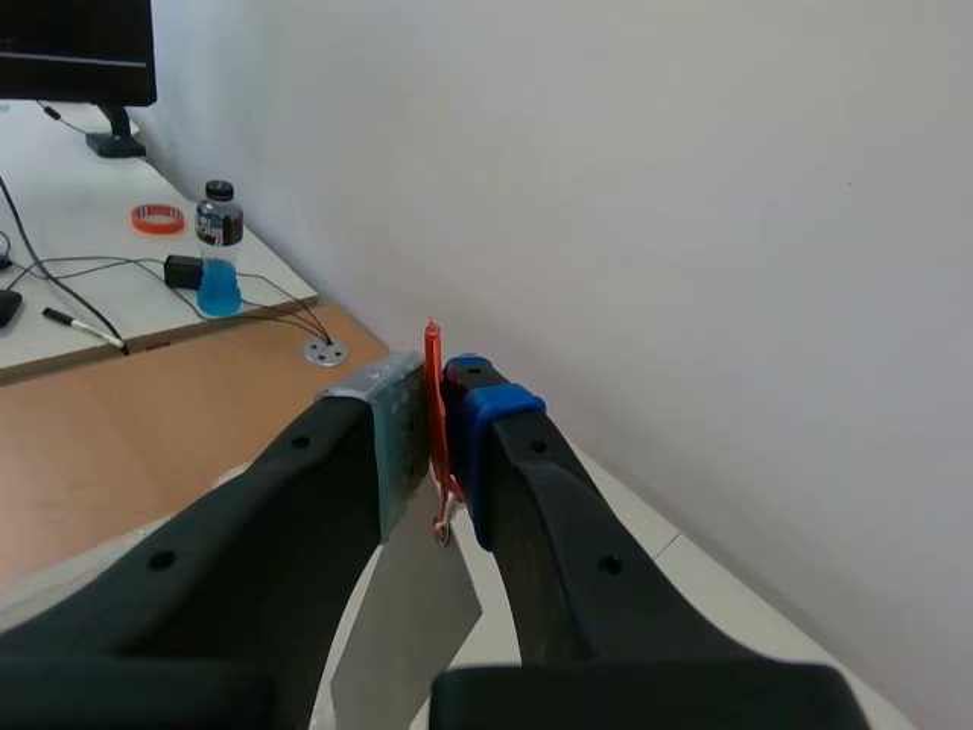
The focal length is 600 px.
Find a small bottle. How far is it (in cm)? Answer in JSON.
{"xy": [218, 213], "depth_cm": 89.9}
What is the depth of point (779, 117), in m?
0.55
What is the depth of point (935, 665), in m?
0.60
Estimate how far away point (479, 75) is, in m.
0.75
